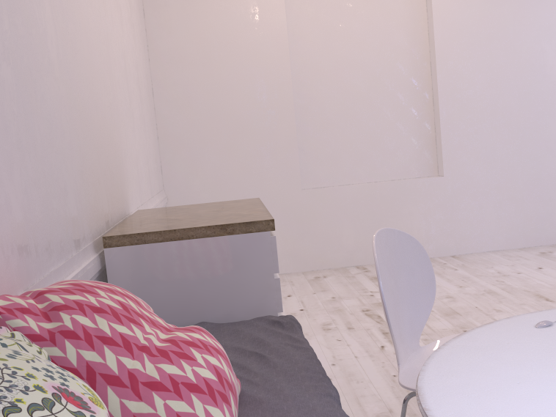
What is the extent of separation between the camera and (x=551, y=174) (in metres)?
5.69

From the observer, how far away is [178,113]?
537cm

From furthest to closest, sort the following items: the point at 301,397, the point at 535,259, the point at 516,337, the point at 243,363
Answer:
the point at 535,259 > the point at 243,363 > the point at 301,397 > the point at 516,337

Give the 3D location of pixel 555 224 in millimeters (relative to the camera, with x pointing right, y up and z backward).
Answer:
(2433, -142, -5738)

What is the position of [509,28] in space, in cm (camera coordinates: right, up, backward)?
(196, 153, -553)

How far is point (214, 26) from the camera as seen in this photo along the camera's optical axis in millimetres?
5328

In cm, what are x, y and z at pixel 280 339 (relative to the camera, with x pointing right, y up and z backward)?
(1, -44, -217)

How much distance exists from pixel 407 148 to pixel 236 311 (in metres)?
3.56

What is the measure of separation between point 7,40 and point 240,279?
122 centimetres

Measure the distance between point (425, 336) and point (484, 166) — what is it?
2.51m

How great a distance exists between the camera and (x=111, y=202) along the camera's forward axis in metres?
2.96

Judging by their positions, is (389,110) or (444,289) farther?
(389,110)

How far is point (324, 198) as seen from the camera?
5544mm

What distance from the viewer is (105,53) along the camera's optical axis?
3195mm

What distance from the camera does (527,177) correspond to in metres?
5.68

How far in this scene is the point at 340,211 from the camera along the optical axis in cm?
556

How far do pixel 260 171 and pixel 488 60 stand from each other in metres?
2.16

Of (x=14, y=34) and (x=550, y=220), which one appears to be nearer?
(x=14, y=34)

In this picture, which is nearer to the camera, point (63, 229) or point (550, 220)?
point (63, 229)

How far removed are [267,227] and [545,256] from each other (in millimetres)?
3580

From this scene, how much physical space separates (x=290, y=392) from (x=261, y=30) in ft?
13.7

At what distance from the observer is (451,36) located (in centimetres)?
550

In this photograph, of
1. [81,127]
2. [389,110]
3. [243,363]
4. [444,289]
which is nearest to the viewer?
[243,363]
